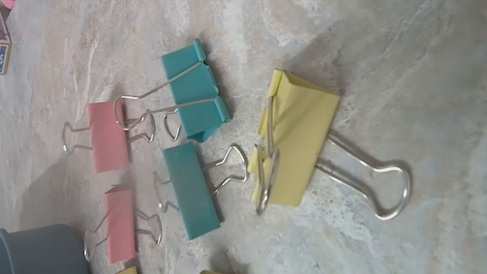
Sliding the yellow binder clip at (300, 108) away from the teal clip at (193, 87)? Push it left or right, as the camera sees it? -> right
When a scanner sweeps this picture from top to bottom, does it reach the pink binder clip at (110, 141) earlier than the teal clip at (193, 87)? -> no
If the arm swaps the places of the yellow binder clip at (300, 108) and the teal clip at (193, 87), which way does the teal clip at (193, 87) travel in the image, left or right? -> right
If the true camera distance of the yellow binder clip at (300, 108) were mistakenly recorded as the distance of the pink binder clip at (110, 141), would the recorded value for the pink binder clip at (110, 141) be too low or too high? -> too low
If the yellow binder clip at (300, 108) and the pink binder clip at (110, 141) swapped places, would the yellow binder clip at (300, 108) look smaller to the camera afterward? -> yes
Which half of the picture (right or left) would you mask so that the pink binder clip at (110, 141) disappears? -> left
